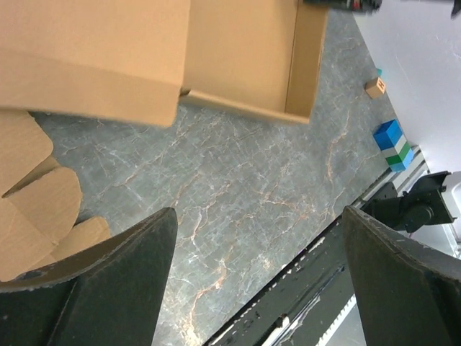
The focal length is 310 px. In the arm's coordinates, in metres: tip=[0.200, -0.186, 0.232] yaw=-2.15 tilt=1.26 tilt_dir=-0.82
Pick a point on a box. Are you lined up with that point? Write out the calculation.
Box: pixel (103, 59)
Spot straight below the gripper: (129, 244)
Error right in the image ~ -0.060 m
Error up in the image ~ 0.153 m
Image right, in the arm's axes = (cos(yaw), sin(yaw)) = (cos(-2.15), sin(-2.15)) = (-0.547, -0.837)
Image up, in the arm's axes = (-sin(yaw), cos(yaw)) = (0.837, -0.547)
Move = error right * image right + error up * image up = -0.060 * (-0.547, -0.837) + 0.153 * (0.837, -0.547) = (0.161, -0.033) m
Goal = tip + move = (0.200, -0.186) + (0.161, -0.033) = (0.361, -0.219) m
Distance to move = sqrt(0.161**2 + (-0.033)**2) = 0.164 m
Lined up (within 0.02 m)? 0.164 >= 0.02, so no
